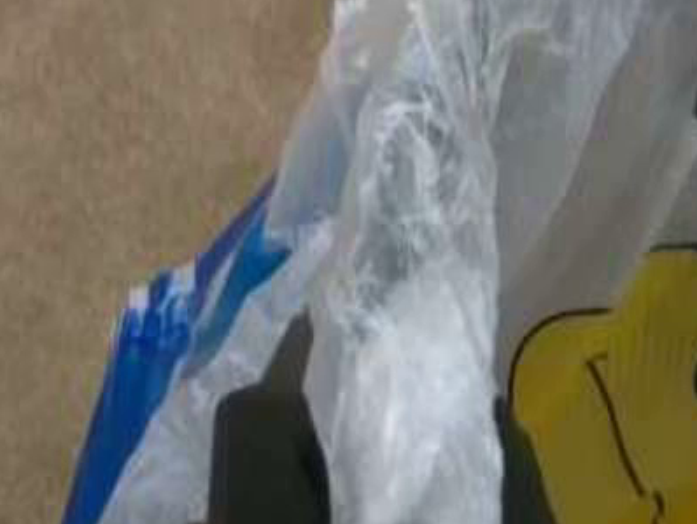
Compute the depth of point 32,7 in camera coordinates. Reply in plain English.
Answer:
0.626 meters.
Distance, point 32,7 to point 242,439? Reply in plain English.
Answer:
They're about 0.581 meters apart.
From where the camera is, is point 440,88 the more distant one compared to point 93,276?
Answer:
No.
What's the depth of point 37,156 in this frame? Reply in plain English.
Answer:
It's about 0.571 meters away.
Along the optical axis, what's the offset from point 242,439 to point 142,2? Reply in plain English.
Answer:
The gap is 0.564 meters.
